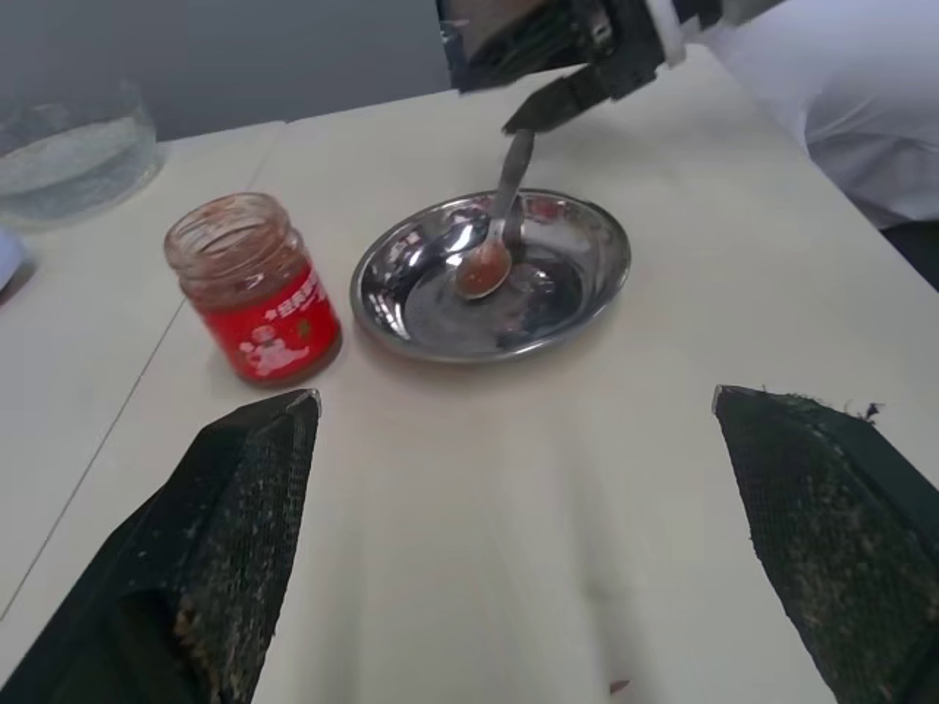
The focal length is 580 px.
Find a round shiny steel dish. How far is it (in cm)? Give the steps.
Position in the image: (572, 286)
Edge pixels: (351, 287), (628, 267)
Apparent size = √((628 - 351)² + (287 - 267)²) = 278 px
Real size ≈ 13.8 cm
Depth = focal length · real size / apparent size = 580 · 13.8 / 278 = 28.8 cm
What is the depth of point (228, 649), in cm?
6.3
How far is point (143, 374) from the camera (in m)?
0.321
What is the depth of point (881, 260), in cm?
27.3
